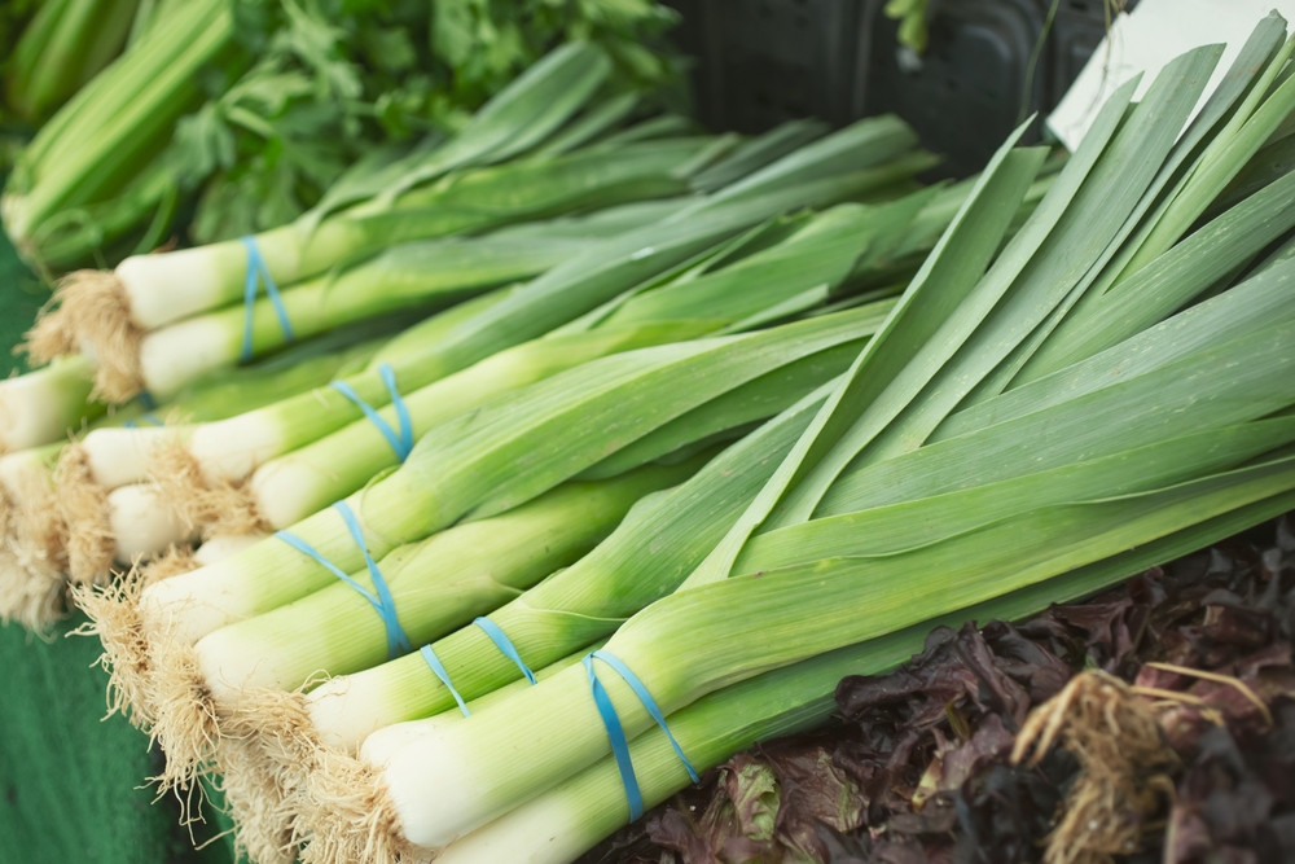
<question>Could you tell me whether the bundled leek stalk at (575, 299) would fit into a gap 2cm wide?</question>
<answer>No.</answer>
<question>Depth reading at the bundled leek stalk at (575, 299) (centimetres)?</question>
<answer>65.7cm.</answer>
